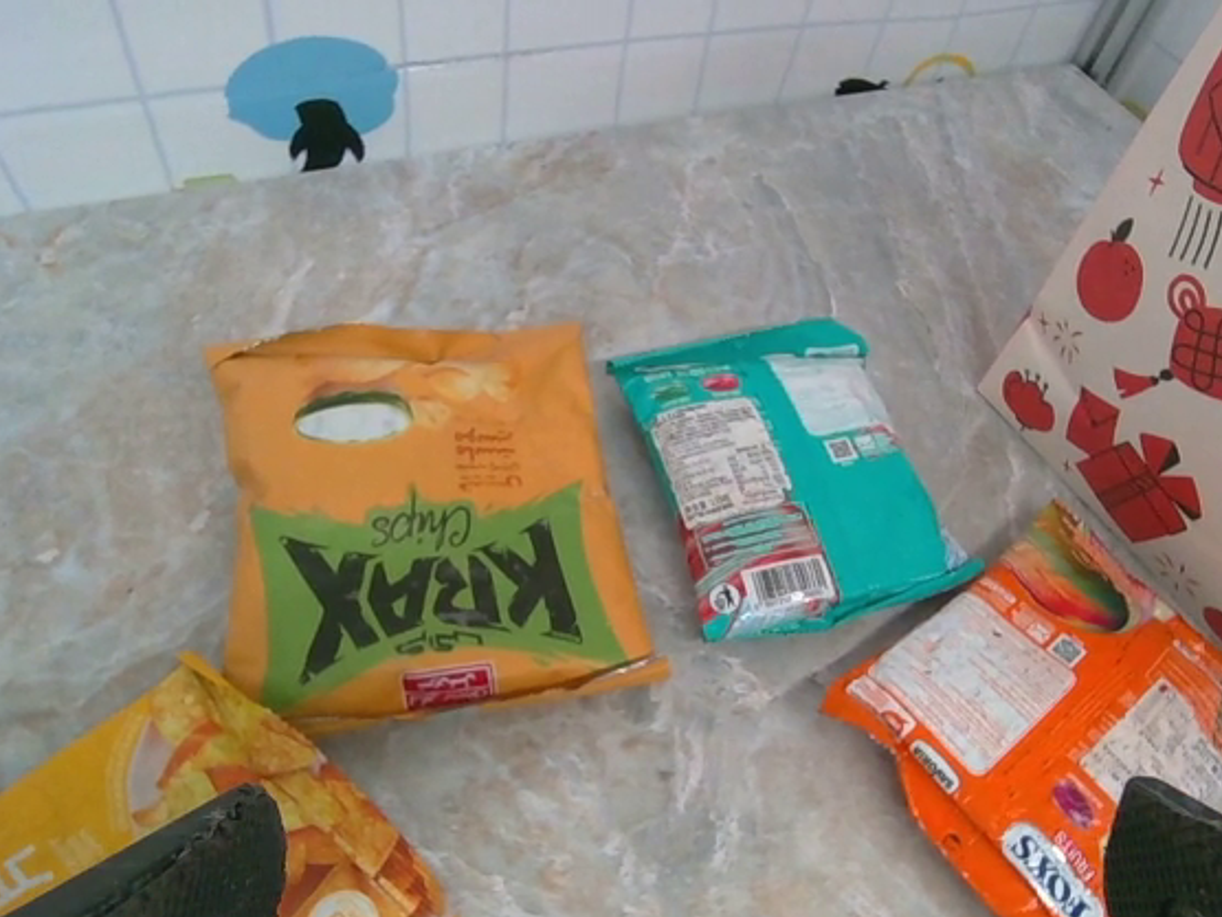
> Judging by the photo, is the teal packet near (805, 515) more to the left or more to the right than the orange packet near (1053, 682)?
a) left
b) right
a
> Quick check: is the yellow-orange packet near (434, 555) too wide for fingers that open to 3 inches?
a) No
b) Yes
b
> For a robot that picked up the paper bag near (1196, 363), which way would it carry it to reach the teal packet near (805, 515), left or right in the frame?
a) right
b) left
b
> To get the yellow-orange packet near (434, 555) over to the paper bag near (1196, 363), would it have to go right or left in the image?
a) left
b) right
b
